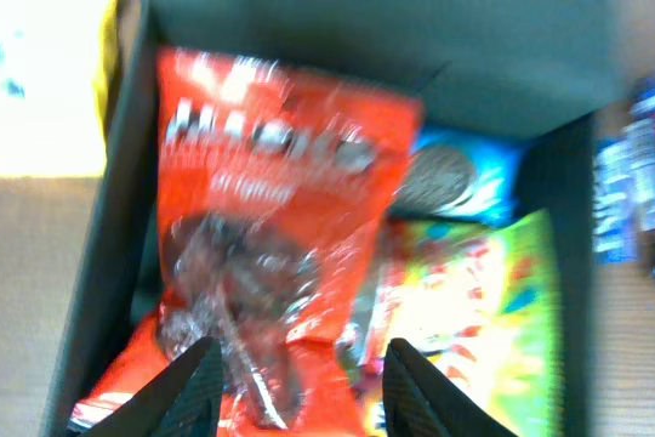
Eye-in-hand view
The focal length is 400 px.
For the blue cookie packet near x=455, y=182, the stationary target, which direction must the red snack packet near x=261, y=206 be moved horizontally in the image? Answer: Right
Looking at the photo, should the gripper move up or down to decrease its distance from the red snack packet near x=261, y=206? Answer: Up
